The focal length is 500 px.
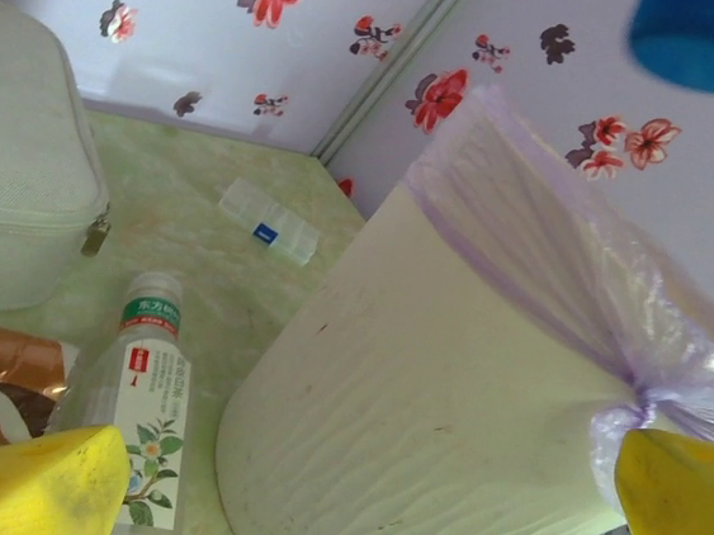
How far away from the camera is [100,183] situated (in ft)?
1.14

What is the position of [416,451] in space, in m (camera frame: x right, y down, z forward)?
(0.029, 0.090, 0.244)

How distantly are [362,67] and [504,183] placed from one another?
0.69 m

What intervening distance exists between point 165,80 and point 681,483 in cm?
67.1

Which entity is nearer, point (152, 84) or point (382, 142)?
point (152, 84)

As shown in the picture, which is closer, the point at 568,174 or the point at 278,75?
the point at 568,174

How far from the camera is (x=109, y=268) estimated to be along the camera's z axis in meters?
0.42

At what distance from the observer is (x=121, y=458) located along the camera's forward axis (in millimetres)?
94

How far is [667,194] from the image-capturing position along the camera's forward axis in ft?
2.15

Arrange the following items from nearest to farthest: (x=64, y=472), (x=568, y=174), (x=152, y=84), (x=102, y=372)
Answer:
(x=64, y=472)
(x=568, y=174)
(x=102, y=372)
(x=152, y=84)

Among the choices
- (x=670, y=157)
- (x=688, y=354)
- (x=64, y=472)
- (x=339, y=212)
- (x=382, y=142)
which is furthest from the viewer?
(x=382, y=142)

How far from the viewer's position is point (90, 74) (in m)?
0.55

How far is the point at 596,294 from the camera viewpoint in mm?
187

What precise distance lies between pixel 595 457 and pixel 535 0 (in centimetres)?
73.5

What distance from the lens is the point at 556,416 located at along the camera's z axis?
0.675 feet

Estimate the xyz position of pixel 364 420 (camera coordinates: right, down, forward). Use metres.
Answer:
(0.004, 0.080, 0.260)

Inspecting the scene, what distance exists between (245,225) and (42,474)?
53.7 cm

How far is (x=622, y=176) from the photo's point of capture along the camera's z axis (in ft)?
2.25

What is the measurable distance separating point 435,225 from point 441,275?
0.02 meters

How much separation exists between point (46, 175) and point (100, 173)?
40mm

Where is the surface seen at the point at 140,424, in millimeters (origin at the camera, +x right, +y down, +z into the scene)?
(-122, 88, 282)

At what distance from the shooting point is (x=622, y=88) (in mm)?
679
